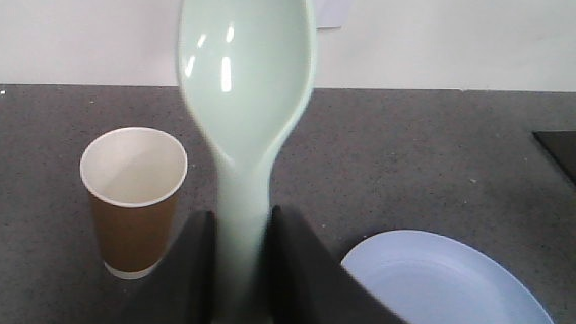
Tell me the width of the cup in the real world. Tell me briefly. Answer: 7.5 centimetres
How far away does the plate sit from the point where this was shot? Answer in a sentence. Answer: I'd say 52.1 centimetres.
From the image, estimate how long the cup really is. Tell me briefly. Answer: Somewhere around 14.0 centimetres.
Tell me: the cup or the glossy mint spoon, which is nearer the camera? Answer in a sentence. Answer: The glossy mint spoon is nearer the lens.
